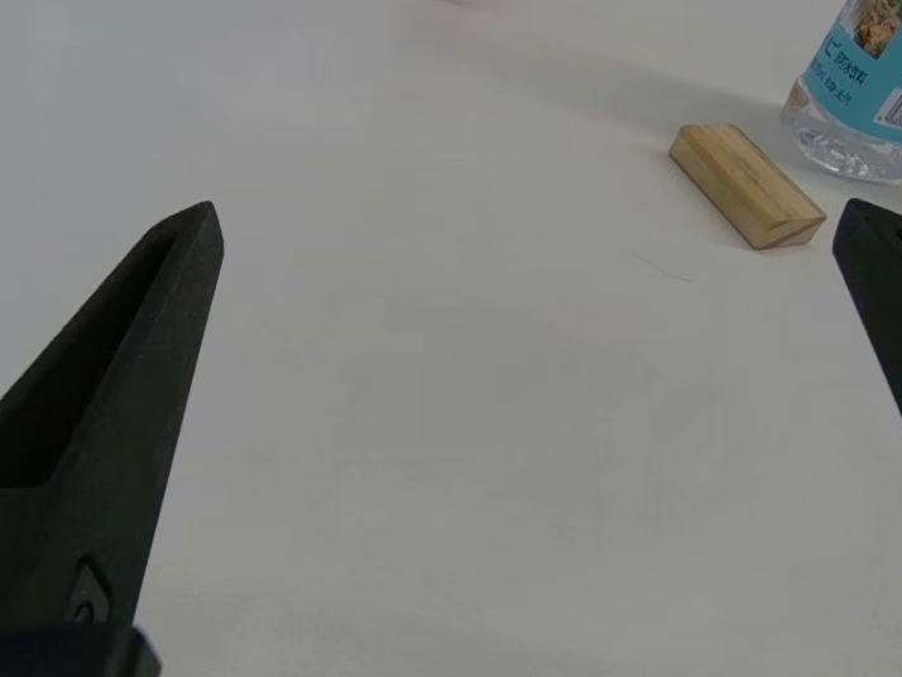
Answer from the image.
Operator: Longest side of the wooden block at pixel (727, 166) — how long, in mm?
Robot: about 66 millimetres
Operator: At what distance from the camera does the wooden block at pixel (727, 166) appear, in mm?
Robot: about 322 millimetres
